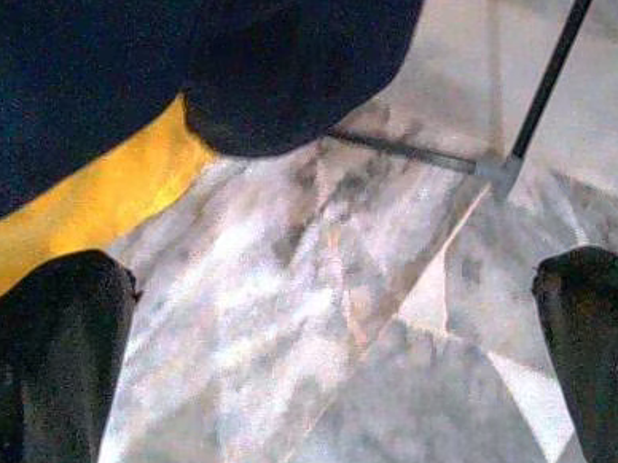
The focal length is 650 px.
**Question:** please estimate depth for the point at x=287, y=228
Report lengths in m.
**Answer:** 0.847 metres

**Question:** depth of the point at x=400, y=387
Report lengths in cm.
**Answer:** 75.3 centimetres

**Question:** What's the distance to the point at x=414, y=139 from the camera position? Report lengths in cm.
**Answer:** 92.6 centimetres

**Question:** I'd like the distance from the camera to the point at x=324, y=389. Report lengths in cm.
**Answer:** 74.8 centimetres

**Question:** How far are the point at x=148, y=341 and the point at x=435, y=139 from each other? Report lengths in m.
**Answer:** 0.481 metres

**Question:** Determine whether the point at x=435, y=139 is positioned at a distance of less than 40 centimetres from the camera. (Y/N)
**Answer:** N

